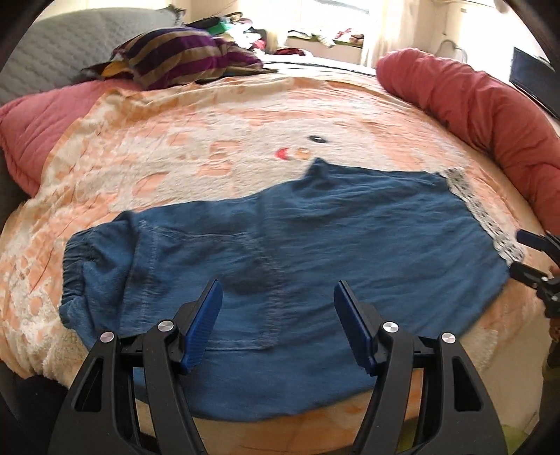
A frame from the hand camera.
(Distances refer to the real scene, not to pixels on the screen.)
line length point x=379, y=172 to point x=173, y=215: 25.7 cm
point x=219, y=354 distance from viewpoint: 10.9 cm
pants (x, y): x=280, y=265
